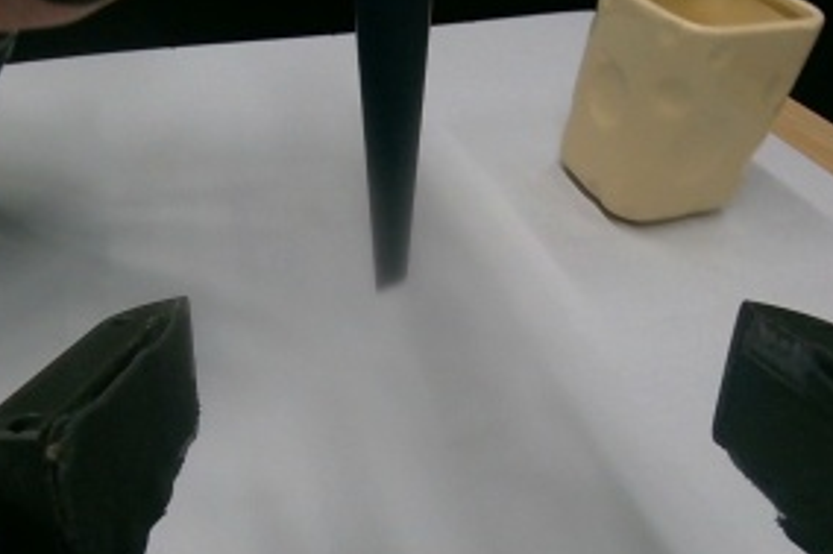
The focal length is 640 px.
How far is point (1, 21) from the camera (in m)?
0.203
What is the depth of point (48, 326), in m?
0.283
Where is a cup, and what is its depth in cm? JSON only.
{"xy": [702, 36], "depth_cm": 27.3}
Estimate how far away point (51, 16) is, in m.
0.203
